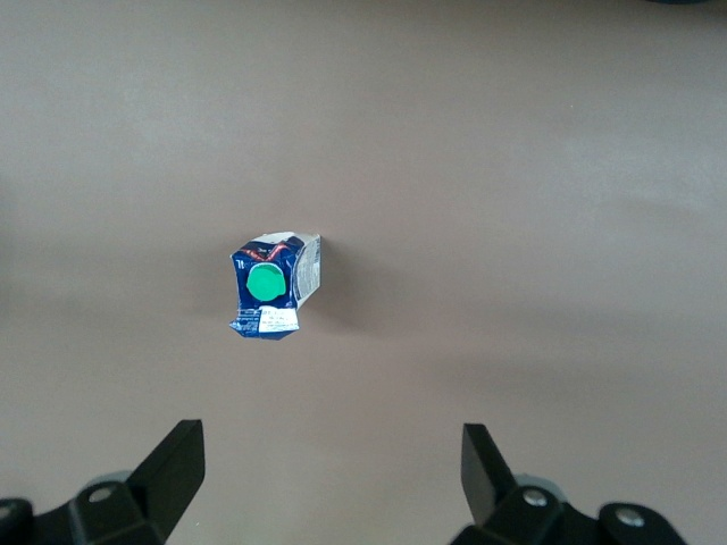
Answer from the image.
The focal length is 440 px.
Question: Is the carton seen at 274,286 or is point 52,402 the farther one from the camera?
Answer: point 52,402

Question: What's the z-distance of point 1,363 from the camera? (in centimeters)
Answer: 61.0 centimeters

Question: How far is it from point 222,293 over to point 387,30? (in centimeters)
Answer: 39.4 centimeters

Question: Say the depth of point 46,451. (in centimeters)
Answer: 63.3 centimeters

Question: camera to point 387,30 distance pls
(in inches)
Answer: 20.8 inches

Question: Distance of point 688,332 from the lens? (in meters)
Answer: 0.591 meters

